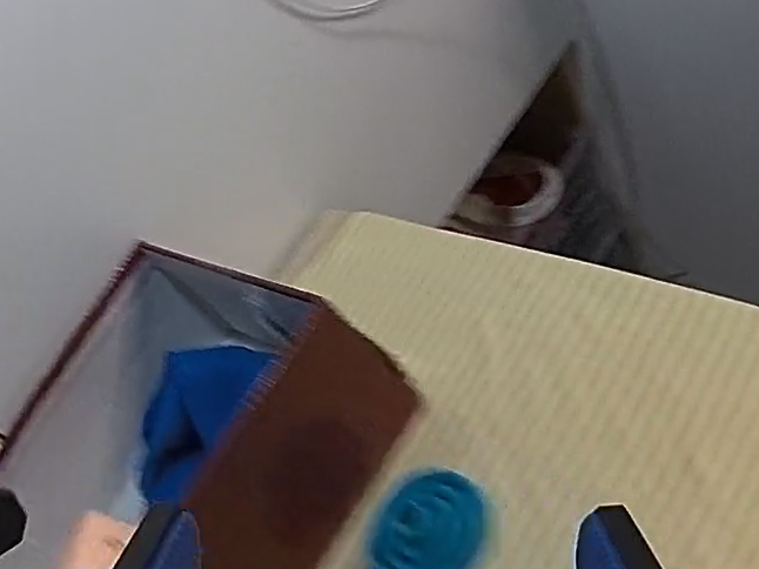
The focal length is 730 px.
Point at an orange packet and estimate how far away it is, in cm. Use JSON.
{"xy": [101, 536], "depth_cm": 31.2}
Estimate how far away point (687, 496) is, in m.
0.28
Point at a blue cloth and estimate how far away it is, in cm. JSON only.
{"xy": [195, 419], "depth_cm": 38.5}
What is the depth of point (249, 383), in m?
0.39
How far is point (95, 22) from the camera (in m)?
0.37
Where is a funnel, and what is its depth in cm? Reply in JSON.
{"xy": [430, 536], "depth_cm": 32.0}
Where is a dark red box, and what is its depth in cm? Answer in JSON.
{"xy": [313, 466], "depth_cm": 32.9}
